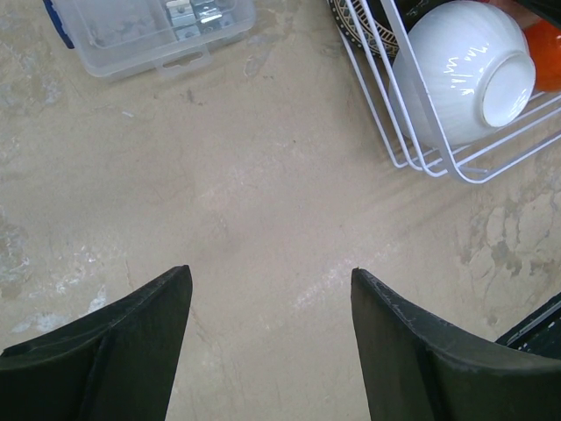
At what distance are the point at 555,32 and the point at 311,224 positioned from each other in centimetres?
28.2

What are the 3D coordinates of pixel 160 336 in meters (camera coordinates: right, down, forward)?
(-0.036, 0.037, 0.113)

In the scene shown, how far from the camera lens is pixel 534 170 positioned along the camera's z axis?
0.420 m

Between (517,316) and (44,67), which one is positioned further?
(517,316)

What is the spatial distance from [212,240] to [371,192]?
0.159 metres

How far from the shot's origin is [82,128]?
30.5cm

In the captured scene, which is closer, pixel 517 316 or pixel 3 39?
pixel 3 39

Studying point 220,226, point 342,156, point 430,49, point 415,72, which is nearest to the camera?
point 415,72

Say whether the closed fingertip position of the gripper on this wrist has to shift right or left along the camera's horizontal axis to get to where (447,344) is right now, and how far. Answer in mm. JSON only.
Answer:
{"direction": "right", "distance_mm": 38}

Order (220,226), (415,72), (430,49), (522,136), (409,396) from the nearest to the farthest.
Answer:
1. (409,396)
2. (415,72)
3. (430,49)
4. (220,226)
5. (522,136)

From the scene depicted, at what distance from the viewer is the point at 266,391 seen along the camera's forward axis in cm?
35.0

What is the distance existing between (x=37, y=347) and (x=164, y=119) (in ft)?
0.888

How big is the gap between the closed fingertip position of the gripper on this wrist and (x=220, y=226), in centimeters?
19.3

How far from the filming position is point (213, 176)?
33.2cm

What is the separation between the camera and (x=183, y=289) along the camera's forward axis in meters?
0.138

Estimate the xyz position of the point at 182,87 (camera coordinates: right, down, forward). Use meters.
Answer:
(-0.083, -0.105, 0.323)

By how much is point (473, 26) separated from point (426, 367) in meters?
0.287

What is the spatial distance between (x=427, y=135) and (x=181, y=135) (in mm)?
207

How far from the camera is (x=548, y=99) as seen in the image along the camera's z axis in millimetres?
422

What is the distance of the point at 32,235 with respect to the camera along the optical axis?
0.299 meters

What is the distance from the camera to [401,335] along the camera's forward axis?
0.084 m

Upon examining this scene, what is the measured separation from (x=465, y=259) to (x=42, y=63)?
431 millimetres

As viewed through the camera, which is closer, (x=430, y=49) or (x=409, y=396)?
(x=409, y=396)

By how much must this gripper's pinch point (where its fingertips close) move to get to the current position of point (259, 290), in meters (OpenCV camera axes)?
(-0.016, 0.048, 0.197)

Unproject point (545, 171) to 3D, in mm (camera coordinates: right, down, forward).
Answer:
(304, -45, 424)

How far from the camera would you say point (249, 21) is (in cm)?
30.3

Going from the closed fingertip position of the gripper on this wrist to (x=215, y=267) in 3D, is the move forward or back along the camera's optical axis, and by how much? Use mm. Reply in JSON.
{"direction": "forward", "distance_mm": 186}
